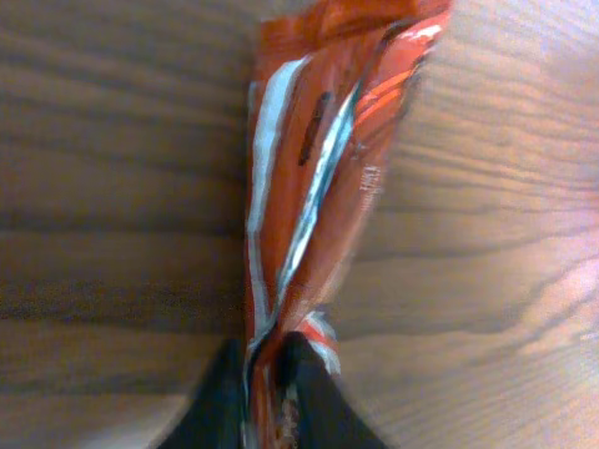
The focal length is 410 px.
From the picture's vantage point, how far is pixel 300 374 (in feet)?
0.242

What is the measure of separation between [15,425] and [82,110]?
6.7 cm

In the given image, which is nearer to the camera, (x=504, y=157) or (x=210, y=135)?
(x=210, y=135)

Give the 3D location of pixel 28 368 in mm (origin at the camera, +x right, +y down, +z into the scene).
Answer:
(-56, 30, 78)

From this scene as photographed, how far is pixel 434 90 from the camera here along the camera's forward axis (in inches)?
6.33

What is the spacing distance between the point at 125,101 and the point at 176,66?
1.6cm

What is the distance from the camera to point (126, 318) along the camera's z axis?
90mm

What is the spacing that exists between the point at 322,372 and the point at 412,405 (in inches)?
3.93

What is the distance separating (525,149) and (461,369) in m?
0.111

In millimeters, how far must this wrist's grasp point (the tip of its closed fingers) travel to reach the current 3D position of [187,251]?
33

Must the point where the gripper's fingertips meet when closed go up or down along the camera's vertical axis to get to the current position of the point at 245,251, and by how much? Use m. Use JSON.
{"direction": "up", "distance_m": 0.028}

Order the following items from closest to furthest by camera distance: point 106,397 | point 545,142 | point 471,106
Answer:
point 106,397
point 471,106
point 545,142

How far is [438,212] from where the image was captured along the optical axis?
0.539ft

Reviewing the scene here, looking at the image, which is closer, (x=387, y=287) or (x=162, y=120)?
(x=162, y=120)

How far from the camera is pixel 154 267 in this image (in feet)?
0.307

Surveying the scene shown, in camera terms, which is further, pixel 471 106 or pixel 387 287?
pixel 471 106

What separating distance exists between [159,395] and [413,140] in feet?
0.394

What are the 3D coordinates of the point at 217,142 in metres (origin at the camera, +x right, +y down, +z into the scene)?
(-0.021, -0.021, 0.103)

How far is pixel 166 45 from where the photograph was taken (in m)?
0.094

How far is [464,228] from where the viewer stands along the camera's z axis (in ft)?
0.579

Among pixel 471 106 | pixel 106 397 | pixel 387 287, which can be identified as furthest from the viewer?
pixel 471 106

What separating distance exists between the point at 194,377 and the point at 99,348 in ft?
0.084

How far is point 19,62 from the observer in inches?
2.96

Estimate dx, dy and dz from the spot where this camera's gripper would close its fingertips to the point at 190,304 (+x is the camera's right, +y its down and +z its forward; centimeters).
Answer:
(-1.7, -1.4, 0.5)

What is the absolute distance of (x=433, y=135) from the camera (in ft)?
0.528

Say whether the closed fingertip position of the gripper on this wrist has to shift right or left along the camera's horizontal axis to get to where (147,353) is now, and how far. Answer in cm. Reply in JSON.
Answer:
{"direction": "left", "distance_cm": 2.6}

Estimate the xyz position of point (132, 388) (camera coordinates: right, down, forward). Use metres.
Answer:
(-0.039, 0.039, 0.091)
